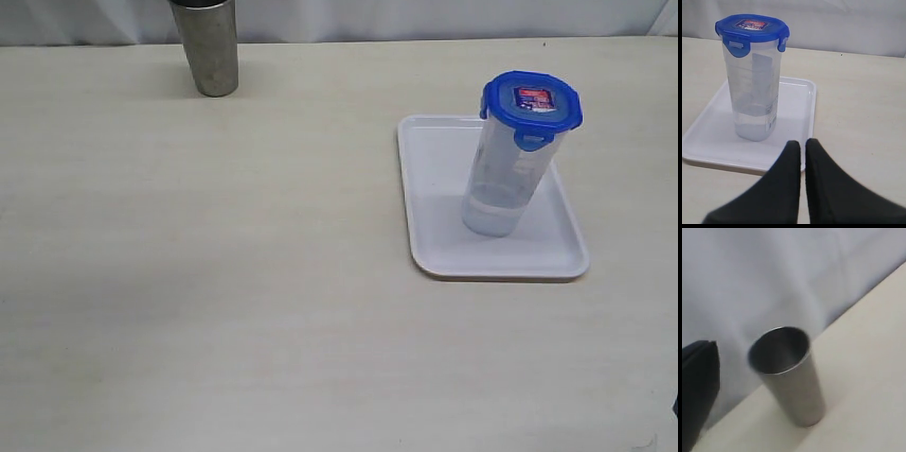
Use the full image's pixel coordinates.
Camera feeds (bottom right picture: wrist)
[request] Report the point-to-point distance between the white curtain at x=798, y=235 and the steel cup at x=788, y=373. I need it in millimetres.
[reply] 245 mm
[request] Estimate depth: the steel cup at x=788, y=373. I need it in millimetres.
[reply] 391 mm
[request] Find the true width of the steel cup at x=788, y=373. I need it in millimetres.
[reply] 69 mm
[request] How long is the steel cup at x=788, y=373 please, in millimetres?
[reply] 151 mm
